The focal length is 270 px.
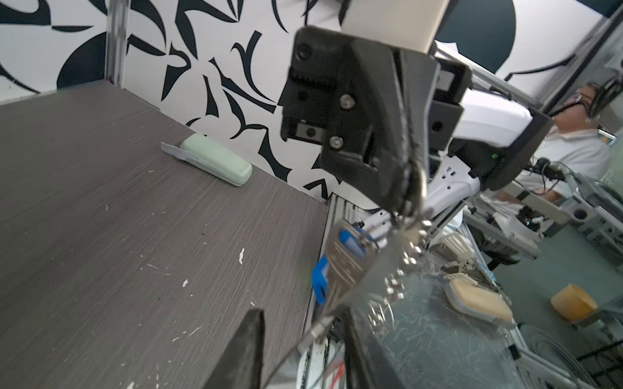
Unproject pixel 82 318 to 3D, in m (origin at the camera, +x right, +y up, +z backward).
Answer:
(-0.293, -0.147, -0.341)

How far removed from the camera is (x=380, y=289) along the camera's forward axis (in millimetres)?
95

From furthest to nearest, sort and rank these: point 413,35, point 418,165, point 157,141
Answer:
point 157,141 → point 413,35 → point 418,165

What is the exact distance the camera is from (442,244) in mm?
827

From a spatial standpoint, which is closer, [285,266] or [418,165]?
[418,165]

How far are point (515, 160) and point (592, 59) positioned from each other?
355 millimetres

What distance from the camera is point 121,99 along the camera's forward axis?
682 mm

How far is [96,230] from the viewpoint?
42.1cm

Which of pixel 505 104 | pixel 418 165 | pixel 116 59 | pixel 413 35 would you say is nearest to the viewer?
pixel 418 165

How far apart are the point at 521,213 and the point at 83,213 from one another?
1.442m

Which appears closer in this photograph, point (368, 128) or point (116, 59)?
point (368, 128)

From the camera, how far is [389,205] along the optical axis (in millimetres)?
90

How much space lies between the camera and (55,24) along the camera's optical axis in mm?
547

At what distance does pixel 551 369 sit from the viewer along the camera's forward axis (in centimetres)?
66.3

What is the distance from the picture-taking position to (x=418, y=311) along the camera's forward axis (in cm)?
63.0

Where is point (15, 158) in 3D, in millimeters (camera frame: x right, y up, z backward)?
(-511, 59, -437)

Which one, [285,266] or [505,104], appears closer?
[505,104]

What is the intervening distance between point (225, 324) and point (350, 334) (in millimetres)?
386

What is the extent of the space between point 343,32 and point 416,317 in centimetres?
61.7

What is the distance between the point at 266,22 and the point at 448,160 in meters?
0.512

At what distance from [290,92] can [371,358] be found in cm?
12.4

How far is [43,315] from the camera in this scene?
325mm

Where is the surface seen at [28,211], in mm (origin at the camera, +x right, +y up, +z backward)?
(-430, -24, -391)
